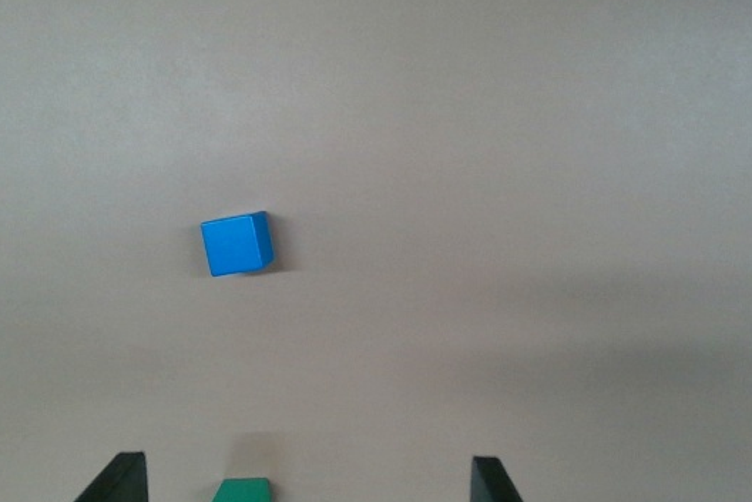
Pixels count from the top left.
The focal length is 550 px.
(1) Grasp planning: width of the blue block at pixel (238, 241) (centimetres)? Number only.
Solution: 6.0
